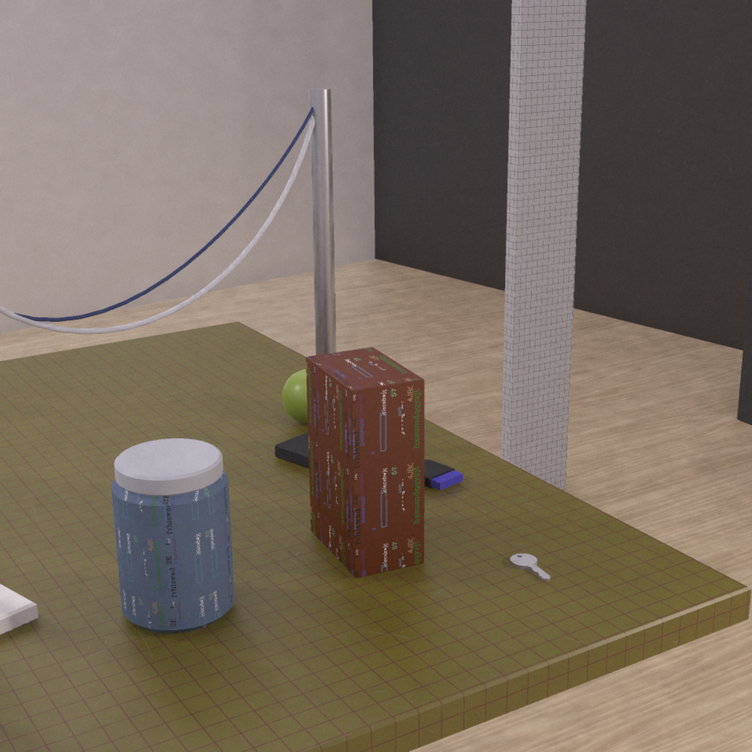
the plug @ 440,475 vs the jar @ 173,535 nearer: the jar
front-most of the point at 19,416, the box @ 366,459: the box @ 366,459
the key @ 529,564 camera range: 97.9 cm
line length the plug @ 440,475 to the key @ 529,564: 18.2 cm
